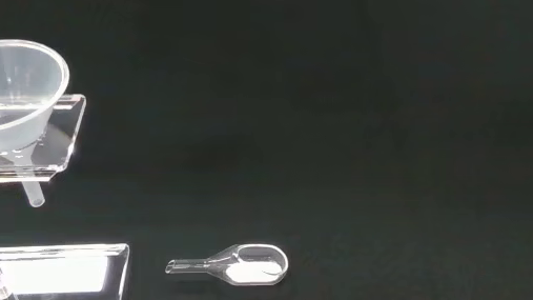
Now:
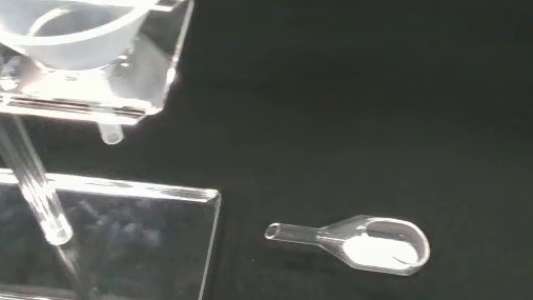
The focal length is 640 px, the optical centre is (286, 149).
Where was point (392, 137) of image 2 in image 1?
[261, 189]
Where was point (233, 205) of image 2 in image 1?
[140, 253]
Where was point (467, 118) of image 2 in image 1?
[317, 169]
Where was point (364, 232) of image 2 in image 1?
[239, 257]
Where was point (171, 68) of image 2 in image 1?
[72, 144]
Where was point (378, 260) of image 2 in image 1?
[252, 277]
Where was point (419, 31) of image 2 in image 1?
[280, 110]
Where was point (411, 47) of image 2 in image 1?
[274, 123]
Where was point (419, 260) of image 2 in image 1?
[282, 271]
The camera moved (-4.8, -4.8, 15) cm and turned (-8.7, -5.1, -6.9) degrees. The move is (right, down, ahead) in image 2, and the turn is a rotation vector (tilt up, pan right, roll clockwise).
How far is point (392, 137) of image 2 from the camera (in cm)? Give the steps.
Match in image 1: (261, 189)
Lens distortion: small
Without the rotation = (261, 189) rotated by (8.7, 5.1, 6.9) degrees = (319, 92)
Parallax in x = 319 − 392 = -73 px
Pixels from centre = 319 − 286 = 33 px
Depth = (focal length × move right − pixels from centre × move ahead) / parallax = (640 × (-4.8) − 33 × 15) / (-73) = (-3072 − 495) / (-73) = -3567 / (-73) = 48.9 cm
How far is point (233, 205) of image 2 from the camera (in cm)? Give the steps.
Match in image 1: (140, 253)
Lens distortion: small
Without the rotation = (140, 253) rotated by (8.7, 5.1, 6.9) degrees = (195, 140)
Parallax in y = 140 − 205 = -65 px
Pixels from centre = 140 − 149 = -9 px
Depth = (focal length × move down − pixels from centre × move ahead) / parallax = (640 × (-4.8) − (-9) × 15) / (-65) = (-3072 − (-135)) / (-65) = -2937 / (-65) = 45.2 cm
